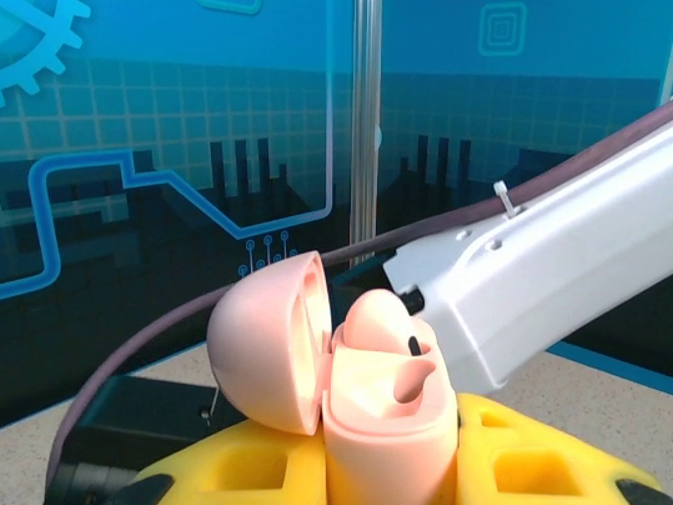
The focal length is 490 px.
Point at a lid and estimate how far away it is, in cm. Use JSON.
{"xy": [267, 343], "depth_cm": 7.5}
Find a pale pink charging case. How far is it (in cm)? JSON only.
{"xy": [383, 401], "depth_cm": 8.3}
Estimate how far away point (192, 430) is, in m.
0.189
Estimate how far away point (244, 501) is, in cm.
6.6
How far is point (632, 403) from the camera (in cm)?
62.4
